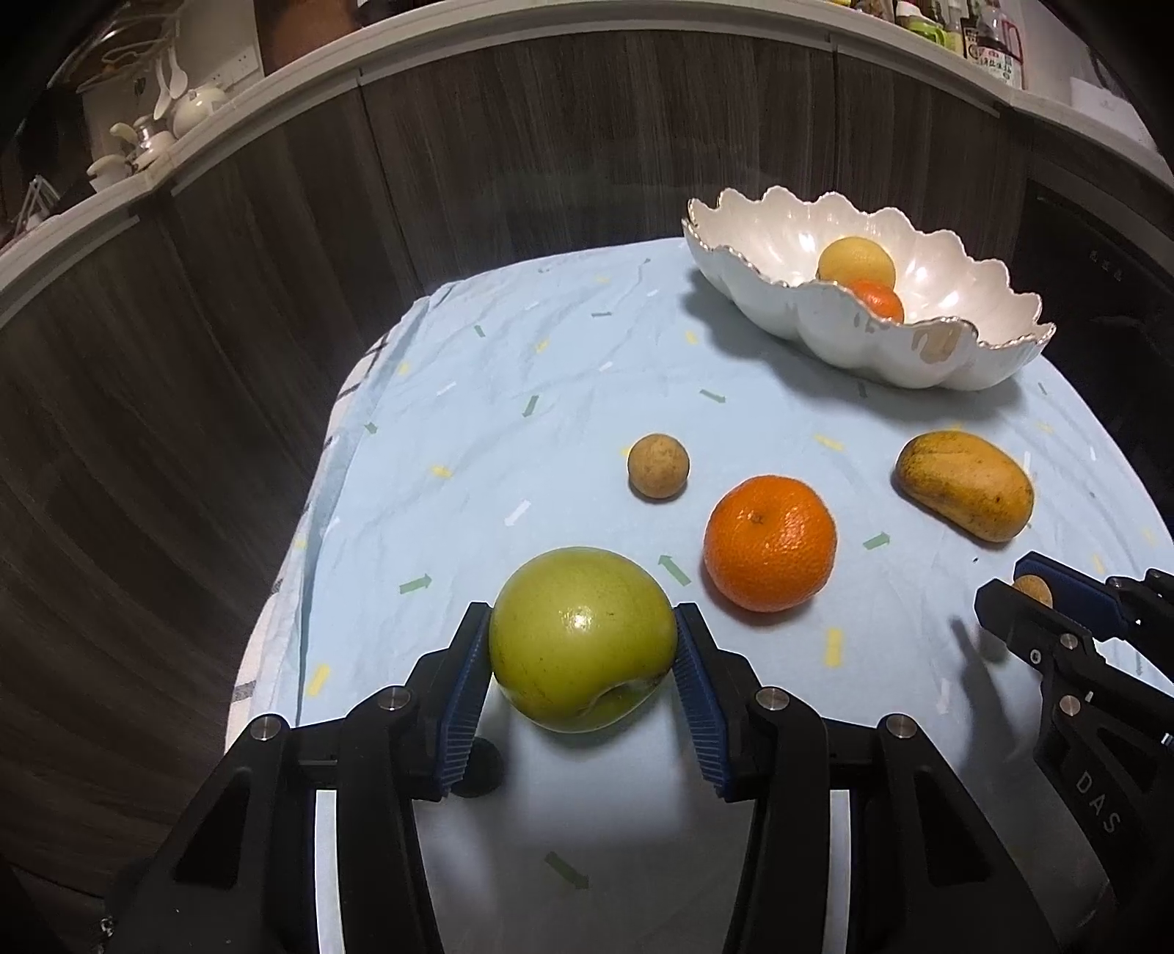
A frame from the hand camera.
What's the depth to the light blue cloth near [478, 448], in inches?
8.7
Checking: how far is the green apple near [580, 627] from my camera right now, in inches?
3.6
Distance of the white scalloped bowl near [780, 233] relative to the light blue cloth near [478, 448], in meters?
0.327
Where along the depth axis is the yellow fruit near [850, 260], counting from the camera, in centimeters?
24.0
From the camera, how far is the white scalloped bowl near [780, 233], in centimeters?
32.2
